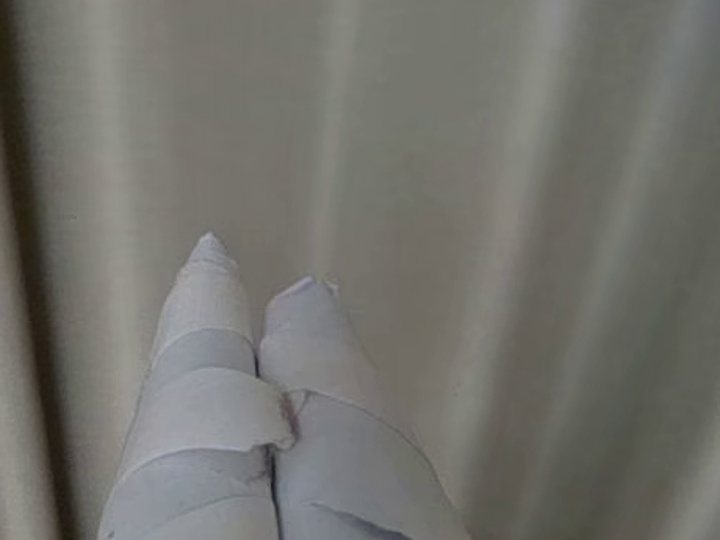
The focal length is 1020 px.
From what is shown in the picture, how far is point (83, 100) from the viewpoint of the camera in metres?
0.530

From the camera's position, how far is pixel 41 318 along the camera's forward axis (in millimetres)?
599

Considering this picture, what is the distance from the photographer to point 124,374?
61.8 cm

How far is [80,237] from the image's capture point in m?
0.569

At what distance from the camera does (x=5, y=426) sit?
602mm

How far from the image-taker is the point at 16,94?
52.7 cm
